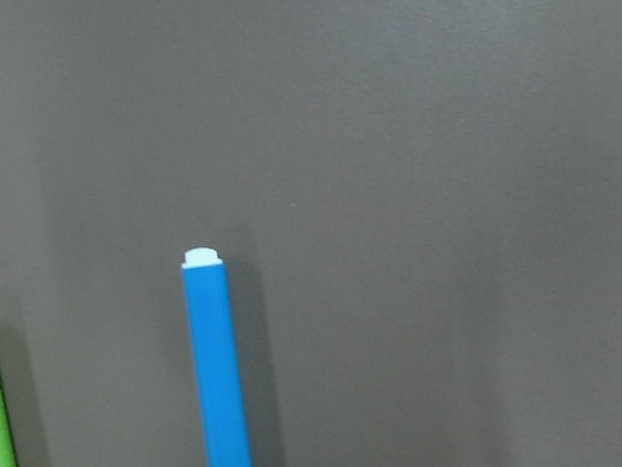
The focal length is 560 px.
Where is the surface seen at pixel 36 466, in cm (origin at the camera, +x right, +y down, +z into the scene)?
(-11.0, 9.4, 23.0)

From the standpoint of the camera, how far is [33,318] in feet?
0.757

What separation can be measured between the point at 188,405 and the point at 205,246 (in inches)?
2.44

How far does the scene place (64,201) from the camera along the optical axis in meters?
0.229

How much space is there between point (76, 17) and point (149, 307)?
0.123m

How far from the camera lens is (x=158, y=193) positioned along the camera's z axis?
0.732ft

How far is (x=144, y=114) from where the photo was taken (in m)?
0.224

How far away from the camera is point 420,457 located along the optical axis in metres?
0.206

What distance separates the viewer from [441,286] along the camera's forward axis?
206 mm

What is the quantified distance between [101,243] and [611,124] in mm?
199

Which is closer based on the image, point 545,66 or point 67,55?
point 545,66

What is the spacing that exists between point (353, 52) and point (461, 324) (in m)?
0.110

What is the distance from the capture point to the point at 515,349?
0.202 metres

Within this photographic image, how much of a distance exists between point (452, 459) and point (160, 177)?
0.153 meters

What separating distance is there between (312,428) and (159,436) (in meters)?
0.061

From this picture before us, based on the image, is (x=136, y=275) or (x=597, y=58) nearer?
(x=597, y=58)

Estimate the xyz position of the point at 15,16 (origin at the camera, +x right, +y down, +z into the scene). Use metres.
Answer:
(-0.125, -0.092, 0.234)

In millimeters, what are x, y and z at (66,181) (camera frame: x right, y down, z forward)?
(-100, -21, 229)

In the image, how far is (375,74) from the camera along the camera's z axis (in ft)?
0.690

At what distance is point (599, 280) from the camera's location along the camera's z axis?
7.79 inches

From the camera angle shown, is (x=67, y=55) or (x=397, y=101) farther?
(x=67, y=55)
